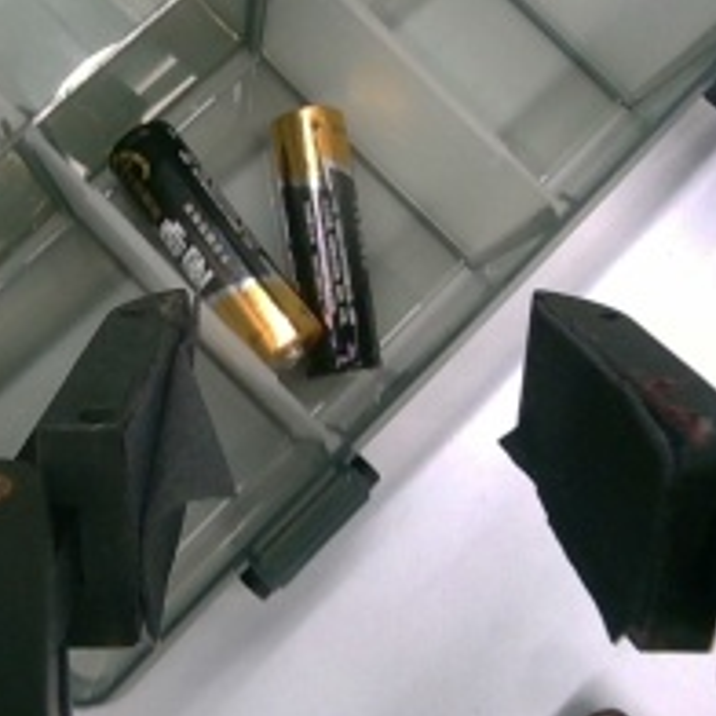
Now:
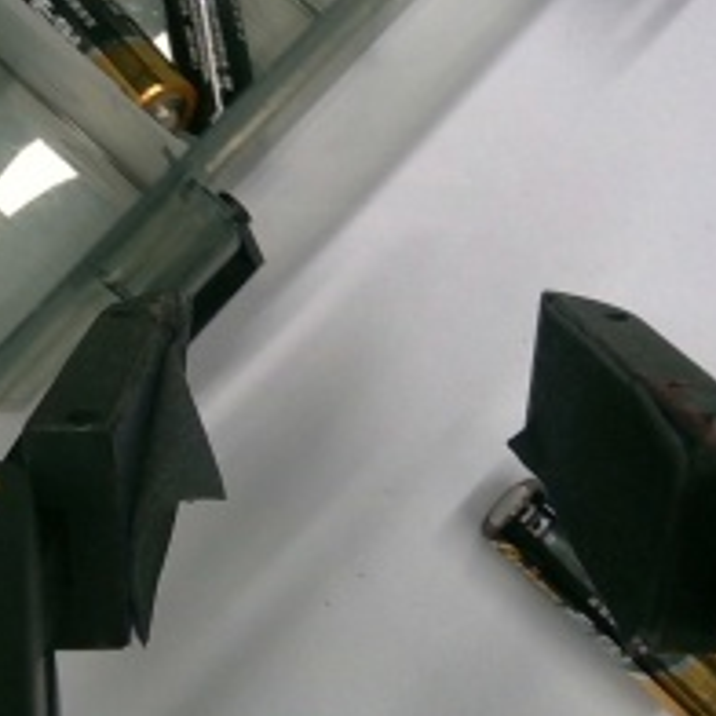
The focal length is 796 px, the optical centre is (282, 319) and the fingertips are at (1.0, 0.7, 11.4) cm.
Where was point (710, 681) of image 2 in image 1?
out of view
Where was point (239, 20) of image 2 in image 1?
[363, 245]
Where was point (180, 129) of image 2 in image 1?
[304, 367]
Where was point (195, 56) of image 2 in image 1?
[320, 286]
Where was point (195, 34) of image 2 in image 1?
[321, 263]
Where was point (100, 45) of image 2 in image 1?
[234, 284]
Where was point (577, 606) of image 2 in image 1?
out of view
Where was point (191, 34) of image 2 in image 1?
[317, 263]
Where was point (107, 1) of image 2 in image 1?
[240, 233]
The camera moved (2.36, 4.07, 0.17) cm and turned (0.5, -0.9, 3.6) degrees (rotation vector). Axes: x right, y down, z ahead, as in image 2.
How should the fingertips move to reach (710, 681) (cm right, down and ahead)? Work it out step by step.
Match in image 1: out of view, so can't triangulate
Estimated depth ≈ 13.2 cm
Right of the camera = (x - centre x) × depth / focal length = (710 - 282) × 13.2 / 796 = 7.1 cm
Down from the camera = (y - centre y) × depth / focal length = (681 - 319) × 13.2 / 796 = 6.0 cm
Offset = (right, down, depth) - fingertips = (7.1, 6.0, 13.2) - (1.0, 0.7, 11.4) = (6.1, 5.3, 1.8) cm
Would the fingertips close on that exact spot? no
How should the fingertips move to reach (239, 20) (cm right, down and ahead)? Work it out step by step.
Match in image 1: (363, 245)
Lens distortion: small
Without the rotation = (363, 245) rotated by (-0.5, 0.9, -3.6) degrees = (371, 247)
Parallax in y = 247 - 20 = 227 px
Pixels from centre = 247 - 319 = -72 px
Depth = (focal length × move down - pixels from centre × move ahead) / parallax = (796 × 4.07 - (-72) × 0.17) / 227 = (3239.72 - (-12.24)) / 227 = 3251.96 / 227 = 14.3 cm
Right of the camera = (x - centre x) × depth / focal length = (239 - 282) × 14.3 / 796 = -0.8 cm
Down from the camera = (y - centre y) × depth / focal length = (20 - 319) × 14.3 / 796 = -5.4 cm
Offset = (right, down, depth) - fingertips = (-0.8, -5.4, 14.3) - (1.0, 0.7, 11.4) = (-1.8, -6.1, 2.9) cm
Would the fingertips close on that exact spot? no
